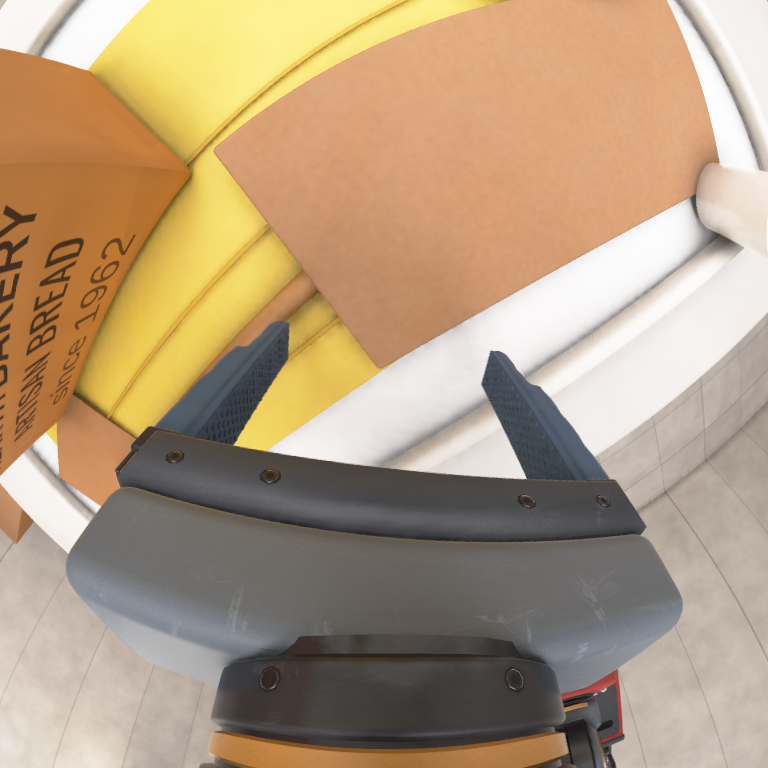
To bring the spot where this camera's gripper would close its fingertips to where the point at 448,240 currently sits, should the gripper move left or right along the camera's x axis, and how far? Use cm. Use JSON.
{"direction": "right", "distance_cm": 3.6}

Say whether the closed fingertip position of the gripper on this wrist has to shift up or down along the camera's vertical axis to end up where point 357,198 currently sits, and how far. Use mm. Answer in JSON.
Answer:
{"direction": "up", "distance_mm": 85}

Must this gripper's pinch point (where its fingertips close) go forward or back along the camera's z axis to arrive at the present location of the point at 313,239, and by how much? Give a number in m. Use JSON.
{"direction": "back", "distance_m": 0.022}

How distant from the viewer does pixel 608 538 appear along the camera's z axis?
6.4cm

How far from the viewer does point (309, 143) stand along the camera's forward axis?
0.153m

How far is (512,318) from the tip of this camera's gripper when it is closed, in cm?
10.2

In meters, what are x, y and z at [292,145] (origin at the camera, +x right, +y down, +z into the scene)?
(-0.049, -0.128, 0.152)

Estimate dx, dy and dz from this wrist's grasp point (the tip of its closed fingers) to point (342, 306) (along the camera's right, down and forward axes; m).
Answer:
(-0.028, -0.030, 0.004)

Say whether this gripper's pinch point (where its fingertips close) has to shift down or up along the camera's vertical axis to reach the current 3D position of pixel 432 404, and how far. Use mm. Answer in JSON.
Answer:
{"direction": "down", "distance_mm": 34}

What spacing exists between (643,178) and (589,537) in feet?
0.833

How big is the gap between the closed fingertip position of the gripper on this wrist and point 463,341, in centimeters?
7.2

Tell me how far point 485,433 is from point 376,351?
4.10 inches

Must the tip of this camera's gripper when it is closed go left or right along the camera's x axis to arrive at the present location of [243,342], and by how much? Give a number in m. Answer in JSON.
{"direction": "left", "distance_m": 0.099}

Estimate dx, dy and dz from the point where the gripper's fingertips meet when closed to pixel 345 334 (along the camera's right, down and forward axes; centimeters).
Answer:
(-3.0, -1.7, 3.4)

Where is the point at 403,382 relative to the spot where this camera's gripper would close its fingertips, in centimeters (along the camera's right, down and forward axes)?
(1.2, 1.7, 5.9)

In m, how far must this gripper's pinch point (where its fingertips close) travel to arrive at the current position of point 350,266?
0.057

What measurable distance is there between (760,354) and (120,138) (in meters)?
2.198

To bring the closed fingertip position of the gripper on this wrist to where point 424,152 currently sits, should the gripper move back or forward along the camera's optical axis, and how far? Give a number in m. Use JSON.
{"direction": "back", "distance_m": 0.045}

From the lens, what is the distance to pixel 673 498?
129.5 cm

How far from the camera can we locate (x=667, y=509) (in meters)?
1.283
